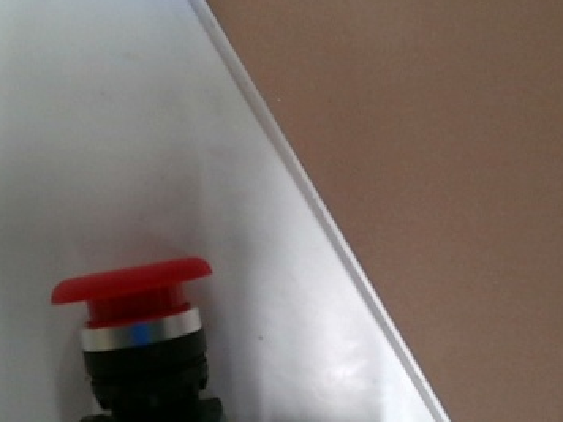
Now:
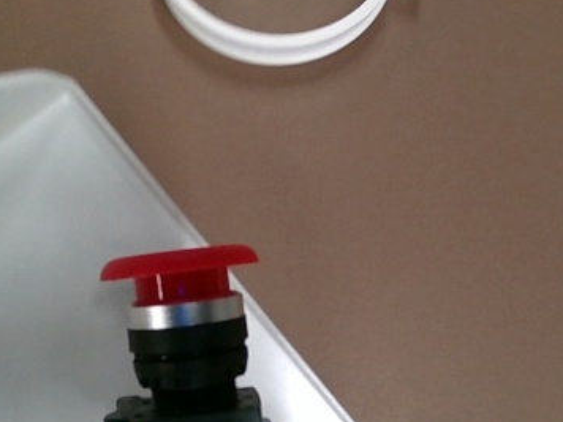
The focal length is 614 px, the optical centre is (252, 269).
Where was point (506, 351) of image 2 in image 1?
out of view
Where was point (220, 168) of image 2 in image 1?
[272, 31]
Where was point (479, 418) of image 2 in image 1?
[519, 368]
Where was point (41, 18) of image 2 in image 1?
out of view
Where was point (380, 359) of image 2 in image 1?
[418, 283]
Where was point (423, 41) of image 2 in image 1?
out of view
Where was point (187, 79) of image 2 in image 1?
out of view
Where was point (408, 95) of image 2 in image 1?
out of view
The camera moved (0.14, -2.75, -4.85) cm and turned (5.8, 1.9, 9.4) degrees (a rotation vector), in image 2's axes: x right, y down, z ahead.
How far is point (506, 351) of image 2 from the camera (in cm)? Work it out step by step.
In image 1: out of view, so can't triangulate
Depth by eye ≈ 36.6 cm
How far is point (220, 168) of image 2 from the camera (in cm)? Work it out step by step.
In image 1: (272, 31)
Lens distortion: small
With the camera's turn undone = (272, 31) rotated by (-5.8, -1.9, -9.4) degrees = (219, 101)
Parallax in y = 101 - 168 = -67 px
Pixels from centre = 101 - 269 = -168 px
Depth = (focal length × move down - pixels from centre × move ahead) / parallax = (614 × (-2.75) - (-168) × (-4.85)) / (-67) = (-1688.5 - 814.8) / (-67) = -2503.3 / (-67) = 37.4 cm
